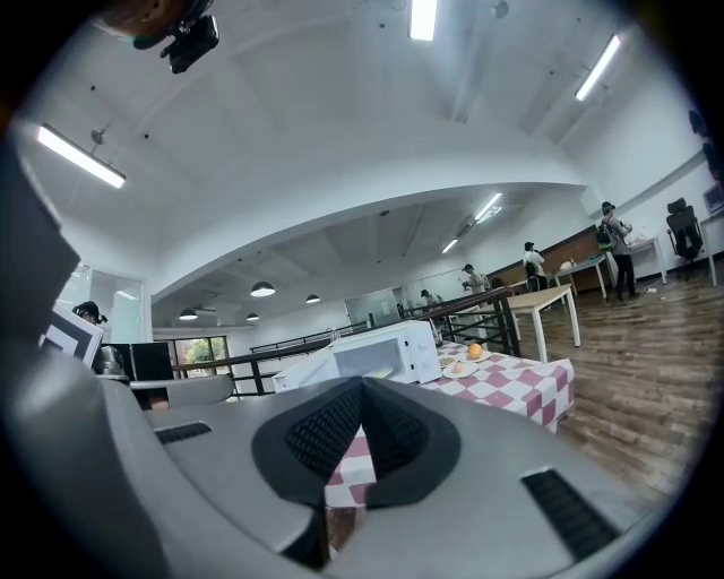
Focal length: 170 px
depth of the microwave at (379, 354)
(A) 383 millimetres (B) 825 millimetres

(B) 825 millimetres

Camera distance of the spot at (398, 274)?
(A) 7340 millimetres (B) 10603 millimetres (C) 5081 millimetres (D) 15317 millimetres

(C) 5081 millimetres

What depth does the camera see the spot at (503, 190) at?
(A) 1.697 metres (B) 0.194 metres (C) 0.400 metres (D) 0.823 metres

(A) 1.697 metres

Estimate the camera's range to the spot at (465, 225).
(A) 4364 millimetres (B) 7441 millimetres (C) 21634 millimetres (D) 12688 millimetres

(A) 4364 millimetres

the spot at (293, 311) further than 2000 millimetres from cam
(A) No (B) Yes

(B) Yes

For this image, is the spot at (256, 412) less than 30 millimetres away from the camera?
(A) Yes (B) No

(B) No

